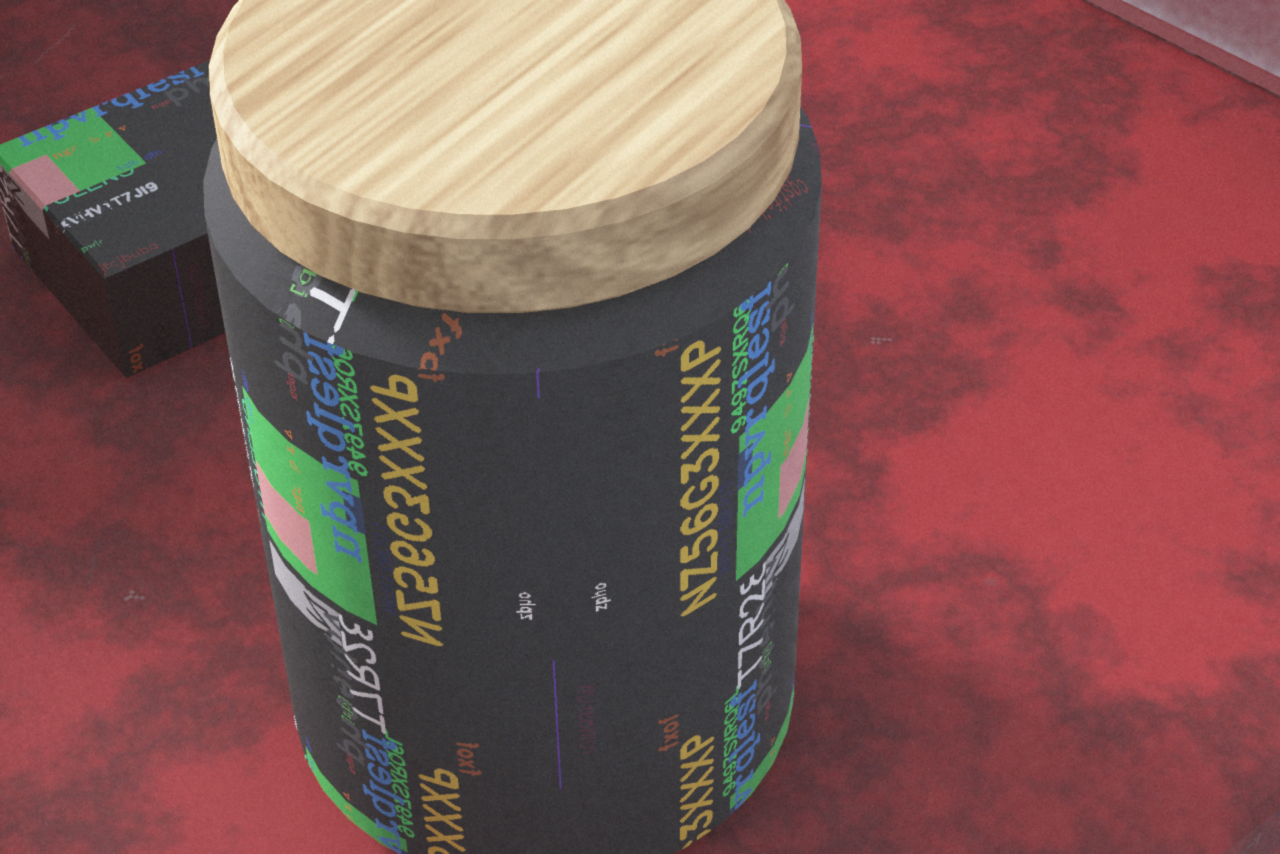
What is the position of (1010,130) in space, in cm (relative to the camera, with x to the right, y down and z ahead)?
(7.8, -6.2, 49.3)

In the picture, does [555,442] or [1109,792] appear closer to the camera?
[555,442]

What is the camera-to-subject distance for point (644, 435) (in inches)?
11.42

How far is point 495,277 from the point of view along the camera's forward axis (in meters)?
0.272

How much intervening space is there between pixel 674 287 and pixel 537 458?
0.027m

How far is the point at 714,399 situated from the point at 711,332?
0.012 meters

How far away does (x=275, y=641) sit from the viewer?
1.290 feet

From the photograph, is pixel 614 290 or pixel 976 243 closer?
pixel 614 290

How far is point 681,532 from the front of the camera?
0.306 metres

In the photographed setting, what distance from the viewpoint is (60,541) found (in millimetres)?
410

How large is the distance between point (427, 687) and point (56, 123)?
184 mm

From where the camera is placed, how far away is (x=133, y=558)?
1.336ft

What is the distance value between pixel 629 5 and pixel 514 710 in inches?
3.81

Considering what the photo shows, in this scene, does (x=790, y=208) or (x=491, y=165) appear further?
(x=790, y=208)

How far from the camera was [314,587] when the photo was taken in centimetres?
32.2

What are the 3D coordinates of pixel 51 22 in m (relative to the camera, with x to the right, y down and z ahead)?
(-0.132, -0.091, 0.526)

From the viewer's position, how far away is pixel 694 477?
0.986 ft
